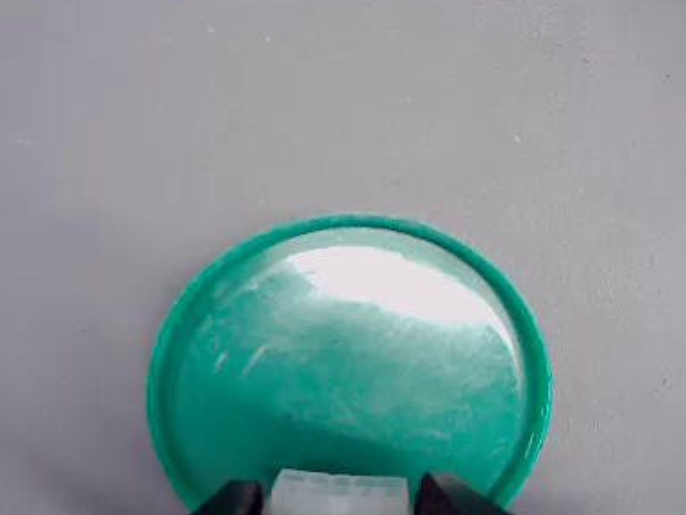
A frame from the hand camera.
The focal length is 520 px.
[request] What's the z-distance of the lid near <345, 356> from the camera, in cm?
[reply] 10.0 cm
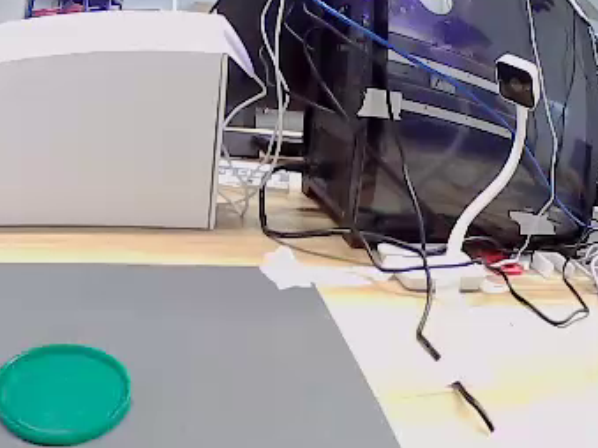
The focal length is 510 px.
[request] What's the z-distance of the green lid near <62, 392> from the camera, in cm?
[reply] 24.4 cm
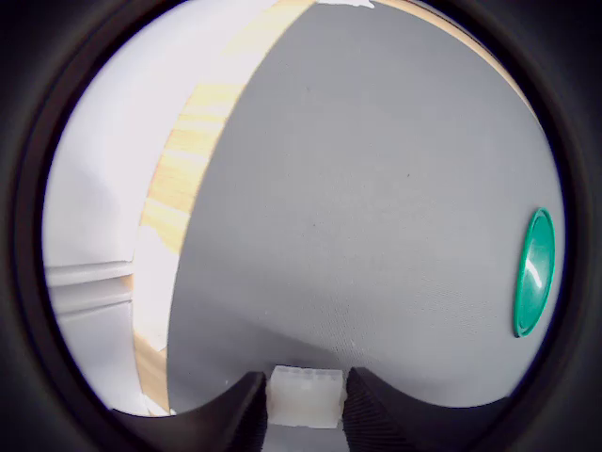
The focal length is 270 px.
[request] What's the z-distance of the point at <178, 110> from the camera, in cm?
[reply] 10.6 cm
